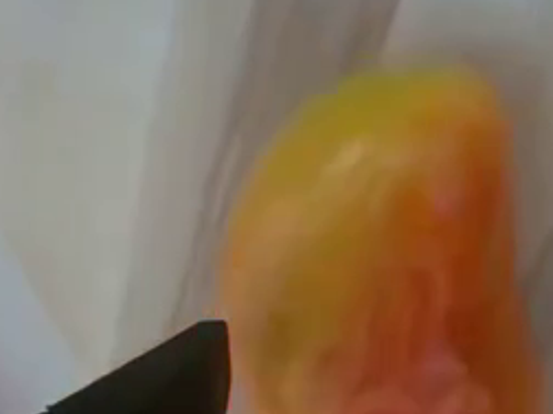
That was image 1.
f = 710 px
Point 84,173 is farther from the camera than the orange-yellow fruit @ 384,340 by 7 cm.
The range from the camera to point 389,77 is 12 cm.
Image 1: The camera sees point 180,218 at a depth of 18 cm.
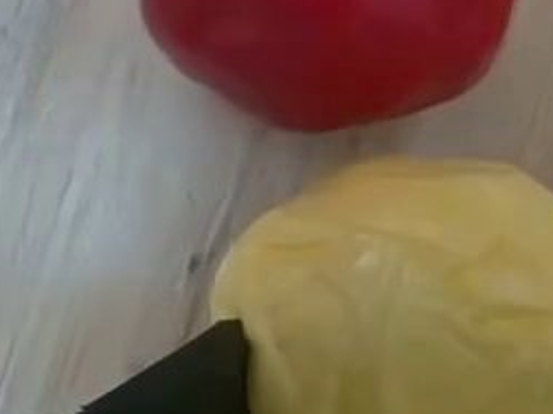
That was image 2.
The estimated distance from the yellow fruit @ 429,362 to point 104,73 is 9 cm.
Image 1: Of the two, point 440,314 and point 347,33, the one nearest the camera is point 440,314.
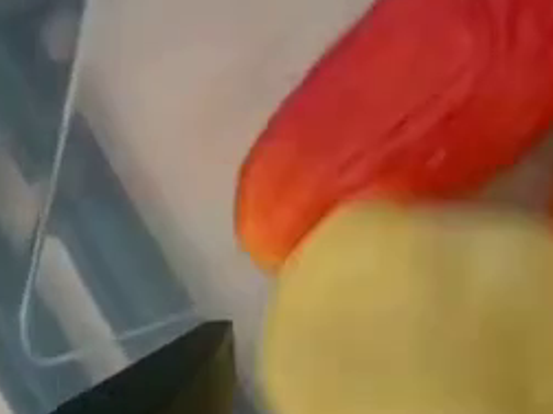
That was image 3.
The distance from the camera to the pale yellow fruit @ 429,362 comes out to 16 cm.
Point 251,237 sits 19 cm from the camera.
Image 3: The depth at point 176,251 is 26 cm.
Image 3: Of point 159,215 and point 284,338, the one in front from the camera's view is point 284,338.
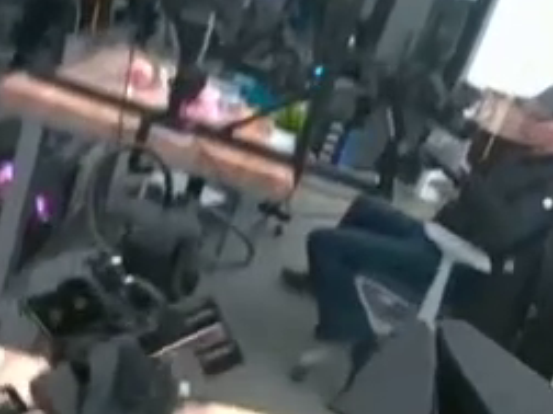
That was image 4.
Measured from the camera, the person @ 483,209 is 208 cm away.
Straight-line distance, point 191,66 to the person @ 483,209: 97 cm.
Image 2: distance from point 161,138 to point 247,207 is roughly 2 cm
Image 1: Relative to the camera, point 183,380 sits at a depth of 9 cm.
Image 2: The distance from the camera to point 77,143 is 15 cm.
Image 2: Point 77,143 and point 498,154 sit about 9 cm from each other.
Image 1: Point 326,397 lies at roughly 12 cm from the camera.
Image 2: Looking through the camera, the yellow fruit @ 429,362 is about 9 cm away.
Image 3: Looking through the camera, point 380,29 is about 18 cm away.
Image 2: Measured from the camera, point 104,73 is 15 cm away.
